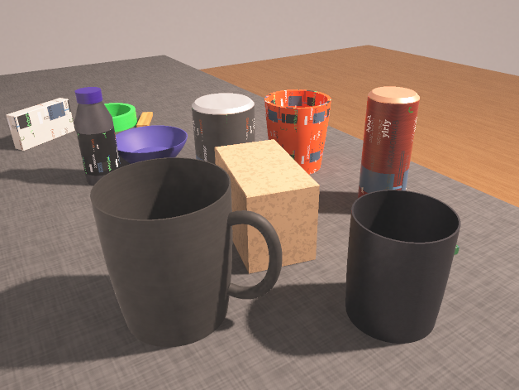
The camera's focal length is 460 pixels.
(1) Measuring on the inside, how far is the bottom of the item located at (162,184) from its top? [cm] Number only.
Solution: 11
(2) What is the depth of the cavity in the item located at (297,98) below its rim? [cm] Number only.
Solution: 9
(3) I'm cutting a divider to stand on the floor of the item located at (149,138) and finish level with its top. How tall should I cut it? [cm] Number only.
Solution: 3
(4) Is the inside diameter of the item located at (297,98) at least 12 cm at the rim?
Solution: no
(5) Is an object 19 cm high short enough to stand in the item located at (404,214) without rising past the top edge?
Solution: no
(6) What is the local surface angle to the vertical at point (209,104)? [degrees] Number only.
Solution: 89
